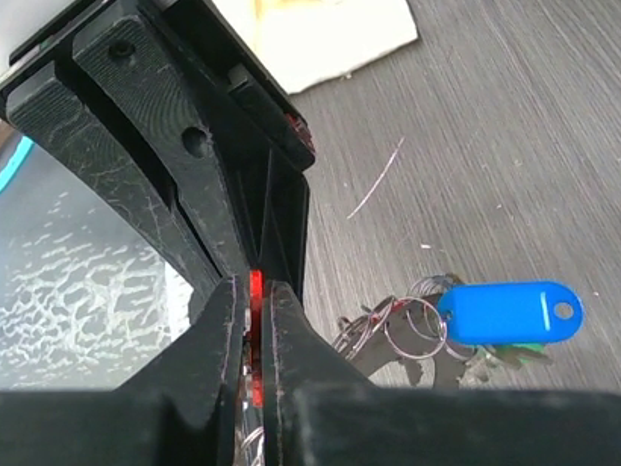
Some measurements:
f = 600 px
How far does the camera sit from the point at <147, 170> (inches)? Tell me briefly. Its depth is about 7.1 in.
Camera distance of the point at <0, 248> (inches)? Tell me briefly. It's roughly 29.5 in from the lens.
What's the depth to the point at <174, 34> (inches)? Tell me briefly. 6.9 in or so.
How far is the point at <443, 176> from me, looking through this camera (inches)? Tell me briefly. It's 17.9 in away.
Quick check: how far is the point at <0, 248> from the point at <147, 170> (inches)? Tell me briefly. Around 26.5 in, point to point.
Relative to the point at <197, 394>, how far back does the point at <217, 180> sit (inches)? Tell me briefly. Looks like 3.9 in.
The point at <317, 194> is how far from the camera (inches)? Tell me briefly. Close to 20.1 in.
